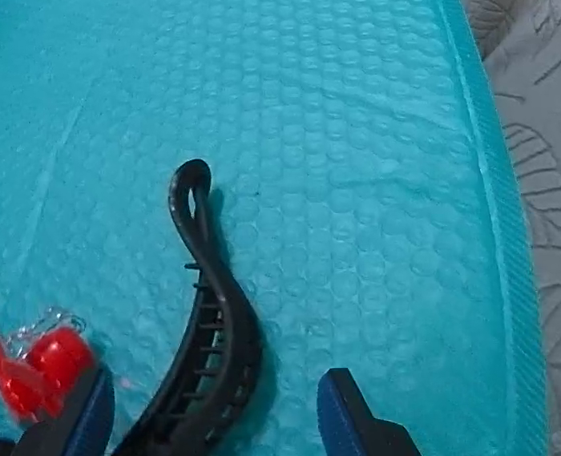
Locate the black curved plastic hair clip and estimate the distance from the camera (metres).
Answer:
(207, 367), 0.121 metres

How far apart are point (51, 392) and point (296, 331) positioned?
7.0cm

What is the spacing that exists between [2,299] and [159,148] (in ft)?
0.265

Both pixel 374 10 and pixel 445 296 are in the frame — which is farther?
pixel 374 10

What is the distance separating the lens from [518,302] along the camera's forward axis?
4.85 inches

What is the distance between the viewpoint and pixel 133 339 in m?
0.144

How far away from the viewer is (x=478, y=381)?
11.9 centimetres

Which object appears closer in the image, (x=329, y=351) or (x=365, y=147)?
(x=329, y=351)

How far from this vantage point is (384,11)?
0.571 ft

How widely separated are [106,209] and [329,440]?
0.109 meters

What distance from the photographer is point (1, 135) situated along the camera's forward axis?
7.60 inches

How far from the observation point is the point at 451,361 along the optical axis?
123 mm

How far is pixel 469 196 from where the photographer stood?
5.53 inches

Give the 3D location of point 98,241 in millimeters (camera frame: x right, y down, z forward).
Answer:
(-62, 4, 161)

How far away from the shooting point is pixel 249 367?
0.125 meters

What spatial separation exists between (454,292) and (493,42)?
0.861ft

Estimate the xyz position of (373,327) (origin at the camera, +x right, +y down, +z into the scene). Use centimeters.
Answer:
(2.6, 2.7, 13.2)
